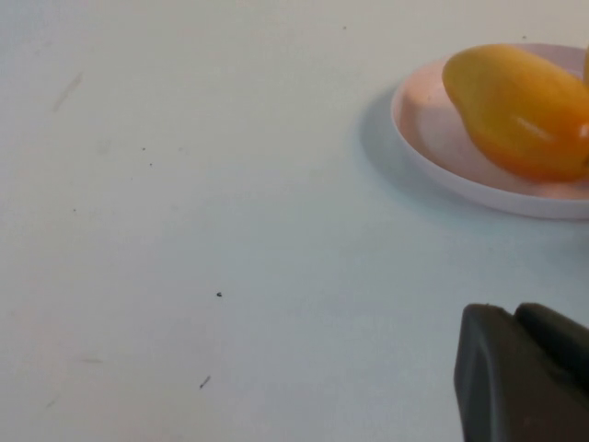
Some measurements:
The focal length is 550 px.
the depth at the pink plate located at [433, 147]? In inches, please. 14.8 inches.
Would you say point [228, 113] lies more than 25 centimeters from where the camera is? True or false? True.
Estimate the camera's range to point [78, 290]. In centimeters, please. Point [78, 290] sits about 31.5 centimeters away.
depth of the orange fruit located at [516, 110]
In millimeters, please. It's roughly 297 millimeters from the lens.
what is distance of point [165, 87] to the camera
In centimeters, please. I'd estimate 49.1 centimeters.
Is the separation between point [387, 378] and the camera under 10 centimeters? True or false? False.
